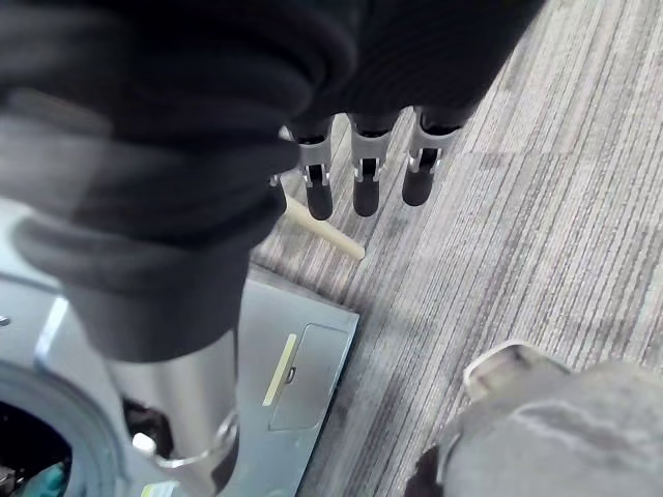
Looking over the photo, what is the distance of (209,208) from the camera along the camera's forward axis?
58 millimetres

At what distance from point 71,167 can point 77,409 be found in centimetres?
31.0

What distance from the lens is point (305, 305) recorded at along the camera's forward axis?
1.422 feet

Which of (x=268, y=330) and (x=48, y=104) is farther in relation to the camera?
(x=268, y=330)

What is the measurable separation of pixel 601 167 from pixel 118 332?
55.1cm

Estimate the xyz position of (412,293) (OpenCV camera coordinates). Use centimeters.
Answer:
(15.1, 4.6, 51.0)

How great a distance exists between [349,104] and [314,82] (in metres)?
0.028

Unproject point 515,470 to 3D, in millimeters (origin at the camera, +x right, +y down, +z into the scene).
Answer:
(95, 98, 155)

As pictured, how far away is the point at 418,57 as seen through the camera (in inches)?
2.79

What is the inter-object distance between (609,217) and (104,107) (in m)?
0.518

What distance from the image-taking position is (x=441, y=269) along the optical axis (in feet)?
1.627

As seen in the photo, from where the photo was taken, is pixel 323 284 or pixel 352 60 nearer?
pixel 352 60

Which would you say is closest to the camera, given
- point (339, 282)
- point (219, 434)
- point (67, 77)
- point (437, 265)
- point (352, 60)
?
point (67, 77)

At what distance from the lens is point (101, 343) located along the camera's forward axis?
6.7 cm

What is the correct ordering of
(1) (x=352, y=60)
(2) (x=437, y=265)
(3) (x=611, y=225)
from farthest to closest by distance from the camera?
(2) (x=437, y=265)
(3) (x=611, y=225)
(1) (x=352, y=60)

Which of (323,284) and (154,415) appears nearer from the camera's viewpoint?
(154,415)

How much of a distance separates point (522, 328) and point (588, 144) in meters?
0.262

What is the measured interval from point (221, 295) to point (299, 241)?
651mm

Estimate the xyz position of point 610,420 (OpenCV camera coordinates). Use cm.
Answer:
(13.5, 7.2, 14.9)

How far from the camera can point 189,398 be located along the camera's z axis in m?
0.078

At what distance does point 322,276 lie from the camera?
25.22 inches

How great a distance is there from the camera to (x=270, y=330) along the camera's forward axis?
39.8 cm

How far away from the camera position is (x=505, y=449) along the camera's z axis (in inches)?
6.38
